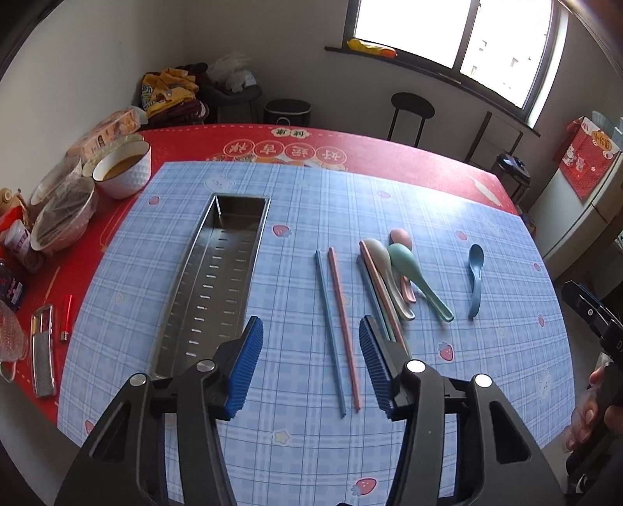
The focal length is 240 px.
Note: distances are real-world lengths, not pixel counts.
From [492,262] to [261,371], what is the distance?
464 millimetres

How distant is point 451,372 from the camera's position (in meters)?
0.260

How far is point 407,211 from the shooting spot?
434 mm

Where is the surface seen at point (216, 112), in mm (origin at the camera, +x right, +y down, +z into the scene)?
(-439, -688, 915)

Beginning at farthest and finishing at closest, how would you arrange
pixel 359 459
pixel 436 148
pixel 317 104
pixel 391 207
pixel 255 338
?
pixel 436 148, pixel 317 104, pixel 391 207, pixel 359 459, pixel 255 338

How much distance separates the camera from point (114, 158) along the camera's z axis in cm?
38.3

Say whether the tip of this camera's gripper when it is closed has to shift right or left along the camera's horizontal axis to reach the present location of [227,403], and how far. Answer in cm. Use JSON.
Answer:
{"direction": "left", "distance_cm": 2.6}

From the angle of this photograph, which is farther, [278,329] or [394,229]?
[394,229]

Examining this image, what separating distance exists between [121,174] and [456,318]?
63.0 cm

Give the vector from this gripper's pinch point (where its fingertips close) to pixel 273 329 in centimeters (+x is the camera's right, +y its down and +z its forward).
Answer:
(-4.4, 5.1, 15.1)

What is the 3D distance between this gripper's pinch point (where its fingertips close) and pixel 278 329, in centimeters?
16.4

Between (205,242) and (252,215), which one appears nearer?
(205,242)

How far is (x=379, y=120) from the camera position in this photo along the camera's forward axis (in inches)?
45.70

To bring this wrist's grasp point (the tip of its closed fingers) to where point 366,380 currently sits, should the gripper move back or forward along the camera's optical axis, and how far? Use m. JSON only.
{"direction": "forward", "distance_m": 0.124}

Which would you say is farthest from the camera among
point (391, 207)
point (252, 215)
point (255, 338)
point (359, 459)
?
point (391, 207)

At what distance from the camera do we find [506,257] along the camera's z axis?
39.9cm

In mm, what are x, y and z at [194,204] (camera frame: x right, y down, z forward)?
(-207, -99, 391)

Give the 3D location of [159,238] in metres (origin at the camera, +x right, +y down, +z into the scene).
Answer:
(-0.247, -0.033, 0.340)

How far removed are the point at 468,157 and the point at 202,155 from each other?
1596 mm

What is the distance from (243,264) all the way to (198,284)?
0.070 m

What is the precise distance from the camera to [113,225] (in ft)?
1.138

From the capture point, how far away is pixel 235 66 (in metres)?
0.788

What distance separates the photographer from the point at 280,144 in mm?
531

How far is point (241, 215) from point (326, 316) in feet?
0.701

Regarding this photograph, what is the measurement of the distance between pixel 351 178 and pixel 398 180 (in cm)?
11.4

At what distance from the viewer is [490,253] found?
0.396 metres
